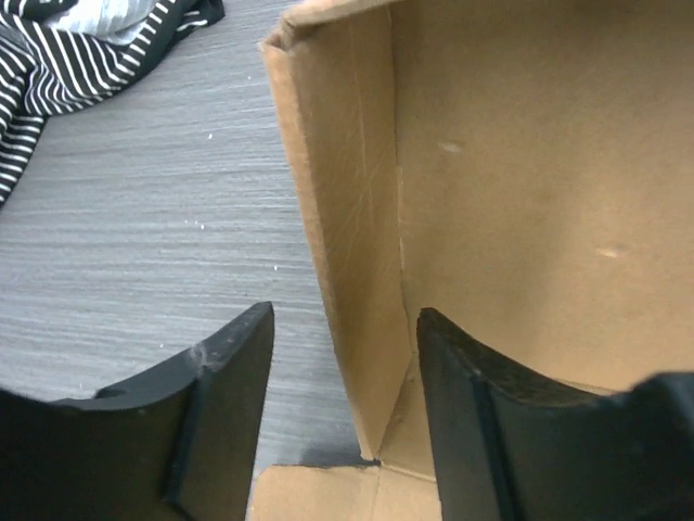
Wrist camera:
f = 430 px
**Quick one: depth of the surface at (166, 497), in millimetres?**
67 mm.

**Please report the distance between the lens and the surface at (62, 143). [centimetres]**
35.5 cm.

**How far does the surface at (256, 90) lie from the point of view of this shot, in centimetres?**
31.4 cm.

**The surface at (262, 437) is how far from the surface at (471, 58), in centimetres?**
21.3 cm.

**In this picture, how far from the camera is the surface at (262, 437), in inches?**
9.4 in.

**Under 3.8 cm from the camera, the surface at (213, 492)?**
No.

